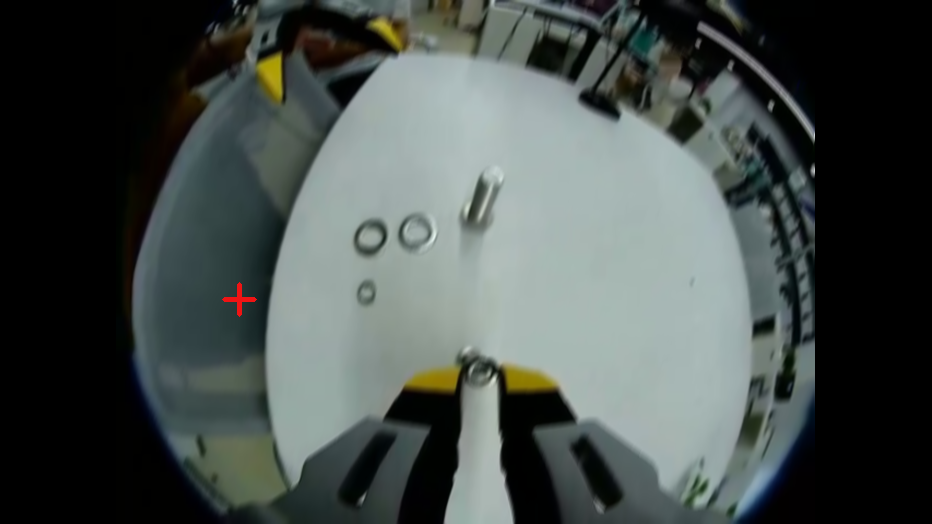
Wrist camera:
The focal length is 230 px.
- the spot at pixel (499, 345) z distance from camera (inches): 7.5
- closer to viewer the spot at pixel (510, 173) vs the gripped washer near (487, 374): gripped washer near (487, 374)
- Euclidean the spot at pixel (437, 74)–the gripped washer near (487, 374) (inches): 17.9
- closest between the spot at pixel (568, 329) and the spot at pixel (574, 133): spot at pixel (568, 329)
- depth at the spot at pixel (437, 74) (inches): 12.1
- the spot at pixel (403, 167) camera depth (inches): 9.1
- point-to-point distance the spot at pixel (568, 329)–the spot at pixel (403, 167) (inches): 9.5
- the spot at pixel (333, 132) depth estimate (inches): 9.3
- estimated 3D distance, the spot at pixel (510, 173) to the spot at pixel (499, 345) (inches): 7.4
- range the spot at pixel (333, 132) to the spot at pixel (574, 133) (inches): 14.3
